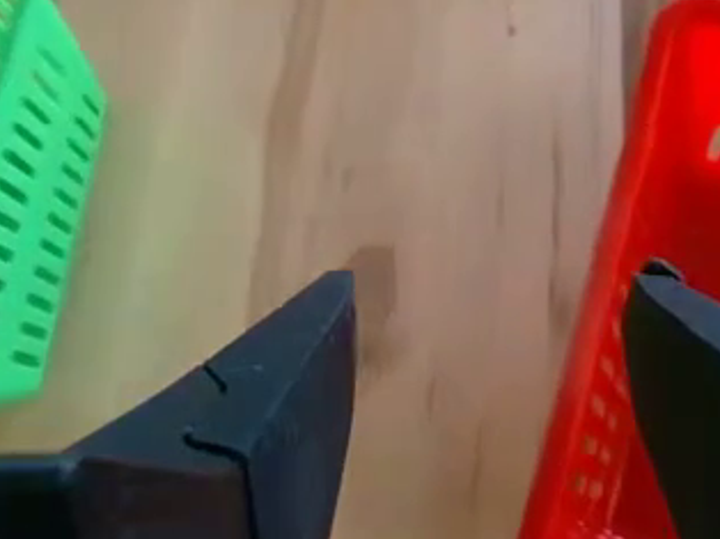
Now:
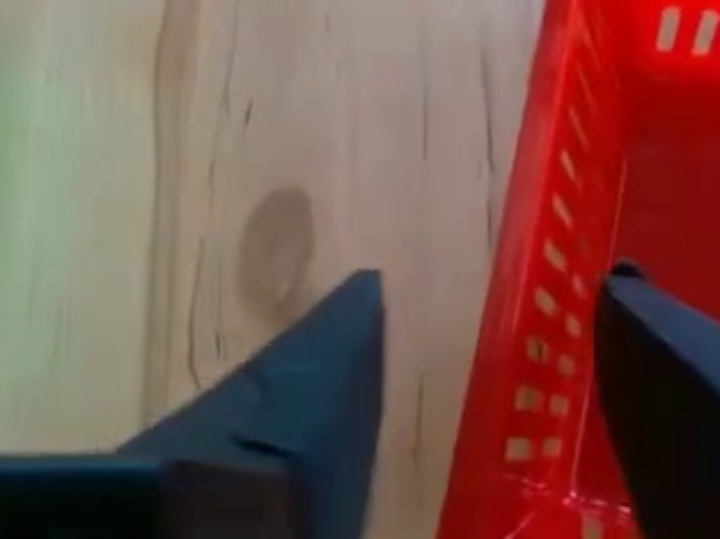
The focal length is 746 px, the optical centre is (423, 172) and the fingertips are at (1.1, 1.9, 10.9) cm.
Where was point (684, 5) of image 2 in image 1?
out of view
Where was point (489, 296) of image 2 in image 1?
[565, 359]
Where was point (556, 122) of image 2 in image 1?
[626, 220]
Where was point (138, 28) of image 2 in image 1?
[256, 93]
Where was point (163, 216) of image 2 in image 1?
[266, 260]
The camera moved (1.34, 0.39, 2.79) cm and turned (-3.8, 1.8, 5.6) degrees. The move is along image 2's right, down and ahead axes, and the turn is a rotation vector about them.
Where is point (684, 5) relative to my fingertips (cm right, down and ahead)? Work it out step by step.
Same point in image 1: out of view, so can't triangulate
Depth ≈ 14.4 cm
Right of the camera = (x − centre x) × depth / focal length = (684 − 423) × 14.4 / 746 = 5.0 cm
Down from the camera = (y − centre y) × depth / focal length = (5 − 172) × 14.4 / 746 = -3.2 cm
From the fingertips = (right, down, depth) − fingertips = (5.0, -3.2, 14.4) − (1.1, 1.9, 10.9) = (3.9, -5.1, 3.5) cm
Would the fingertips close on that exact spot? no
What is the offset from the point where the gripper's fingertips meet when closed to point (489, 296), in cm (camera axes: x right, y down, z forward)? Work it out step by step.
Same point in image 1: (565, 359)
Lens distortion: small
Without the rotation = (565, 359) rotated by (3.8, -1.8, -5.6) degrees = (554, 293)
Shift in x = 554 − 489 = 65 px
Pixels from centre = 554 − 423 = 131 px
Depth = (focal length × move right − pixels from centre × move ahead) / shift = (746 × 1.34 − 131 × 2.79) / 65 = (999.64 − 365.49) / 65 = 634.15 / 65 = 9.8 cm
Right of the camera = (x − centre x) × depth / focal length = (489 − 423) × 9.8 / 746 = 0.9 cm
Down from the camera = (y − centre y) × depth / focal length = (296 − 172) × 9.8 / 746 = 1.6 cm
From the fingertips = (right, down, depth) − fingertips = (0.9, 1.6, 9.8) − (1.1, 1.9, 10.9) = (-0.2, -0.3, -1.1) cm
Would the fingertips close on that exact spot? yes
